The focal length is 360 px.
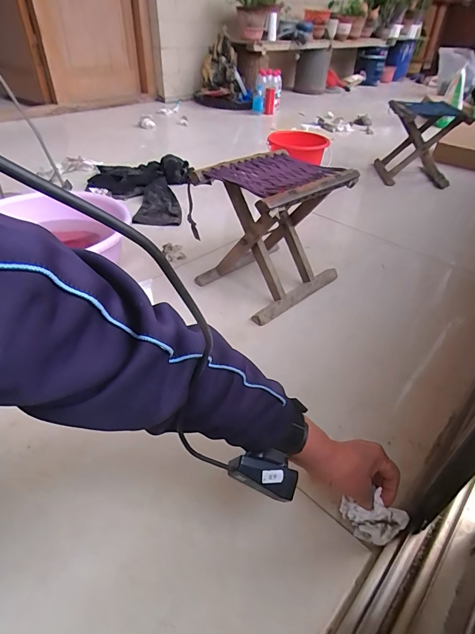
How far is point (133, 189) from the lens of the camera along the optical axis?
50.37 inches

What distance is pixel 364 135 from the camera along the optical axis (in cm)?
206.5

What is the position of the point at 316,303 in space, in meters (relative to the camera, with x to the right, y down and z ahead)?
(0.180, -0.031, 0.831)

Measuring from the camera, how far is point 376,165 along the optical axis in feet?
5.282

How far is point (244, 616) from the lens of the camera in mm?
393

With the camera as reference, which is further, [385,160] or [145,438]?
[385,160]

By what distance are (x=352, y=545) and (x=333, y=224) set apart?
923mm

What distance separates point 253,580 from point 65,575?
21.1 cm

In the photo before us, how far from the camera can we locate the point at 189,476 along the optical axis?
505 mm

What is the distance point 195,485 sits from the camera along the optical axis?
49.6 centimetres

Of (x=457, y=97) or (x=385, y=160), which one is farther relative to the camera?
(x=457, y=97)

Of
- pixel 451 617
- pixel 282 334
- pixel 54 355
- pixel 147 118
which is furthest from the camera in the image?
pixel 147 118

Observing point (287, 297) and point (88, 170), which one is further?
point (88, 170)

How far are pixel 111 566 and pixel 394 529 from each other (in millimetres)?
334

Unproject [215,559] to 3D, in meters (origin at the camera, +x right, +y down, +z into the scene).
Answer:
(-0.026, 0.287, 0.432)

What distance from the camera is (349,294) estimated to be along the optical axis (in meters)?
0.859

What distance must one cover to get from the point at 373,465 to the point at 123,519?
31.7cm

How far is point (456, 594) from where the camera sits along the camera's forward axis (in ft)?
1.318

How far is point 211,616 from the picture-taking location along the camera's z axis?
1.284 feet

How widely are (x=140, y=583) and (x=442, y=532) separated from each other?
36.4cm

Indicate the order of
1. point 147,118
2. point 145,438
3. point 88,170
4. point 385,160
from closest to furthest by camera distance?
point 145,438 → point 88,170 → point 385,160 → point 147,118

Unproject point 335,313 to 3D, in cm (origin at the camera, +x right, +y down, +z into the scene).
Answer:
(22.1, -0.8, 82.3)

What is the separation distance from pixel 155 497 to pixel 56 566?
0.418ft
